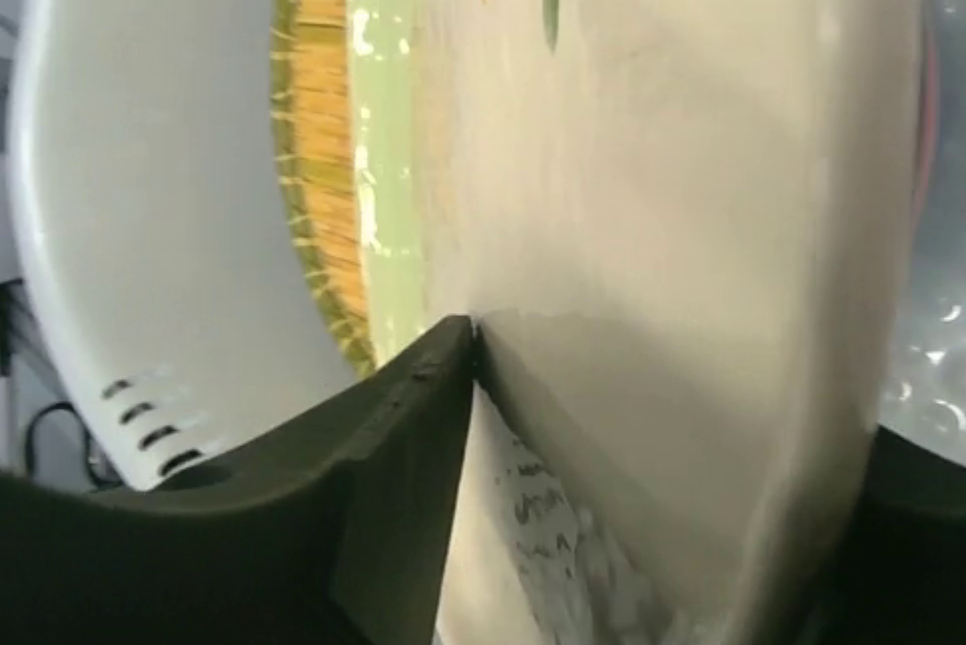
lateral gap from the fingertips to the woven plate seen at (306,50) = 0.090 m to the left
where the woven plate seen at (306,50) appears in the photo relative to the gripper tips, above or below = above
